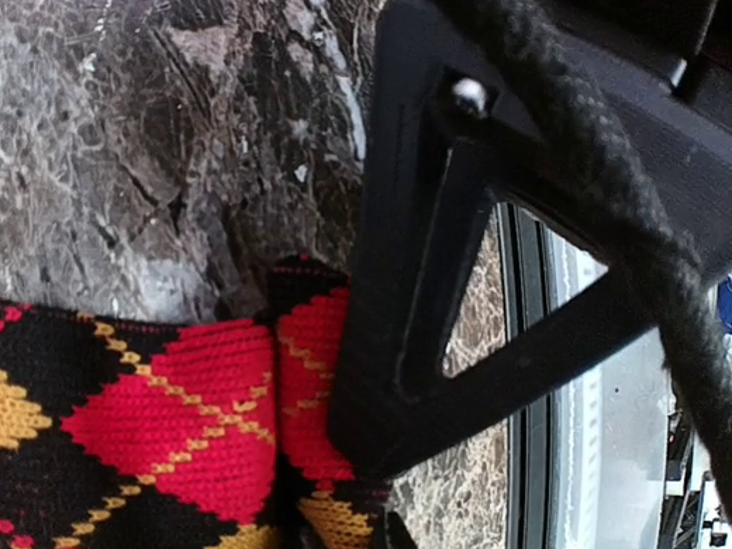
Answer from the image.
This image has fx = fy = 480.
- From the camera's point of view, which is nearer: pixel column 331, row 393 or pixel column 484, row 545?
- Pixel column 331, row 393.
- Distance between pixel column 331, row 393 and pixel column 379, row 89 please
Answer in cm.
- 5.0 centimetres.
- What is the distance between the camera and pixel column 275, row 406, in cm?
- 8.3 centimetres.
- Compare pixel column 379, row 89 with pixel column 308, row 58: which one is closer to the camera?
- Pixel column 379, row 89.
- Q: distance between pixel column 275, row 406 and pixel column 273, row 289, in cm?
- 2.1 centimetres.
